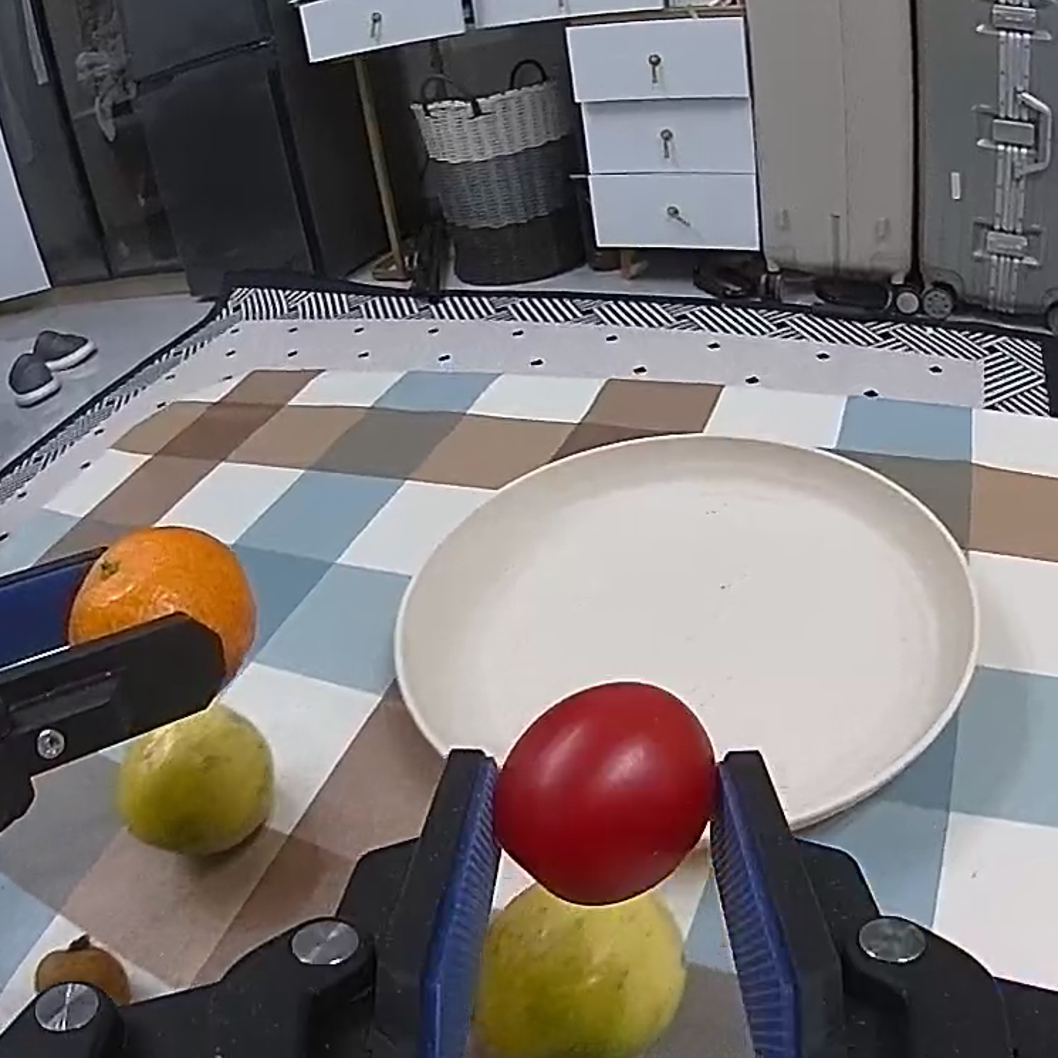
**narrower than 0.06 meters, the red tomato at [612, 786]?**
Yes.

**Which has the larger depth value, the red tomato at [612, 786] or the plate at [777, 587]?**
plate

**I'm wondering how far the plate at [777, 587] is from the red tomato at [612, 786]. (in metres) Digits only.**
0.224

